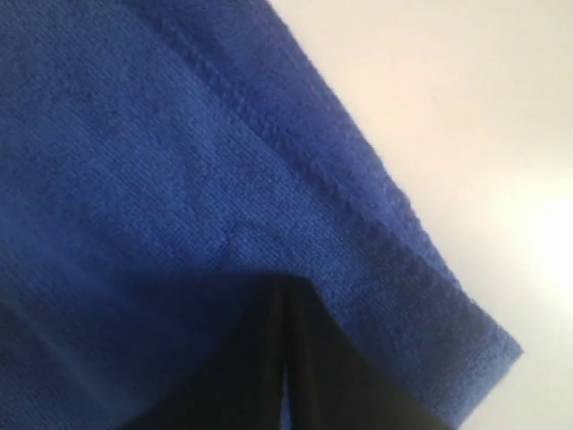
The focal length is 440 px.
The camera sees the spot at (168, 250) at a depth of 112 millimeters.
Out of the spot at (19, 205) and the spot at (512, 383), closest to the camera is the spot at (19, 205).
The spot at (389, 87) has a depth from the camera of 119 millimeters.
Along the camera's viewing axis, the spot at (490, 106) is 125 millimeters out.
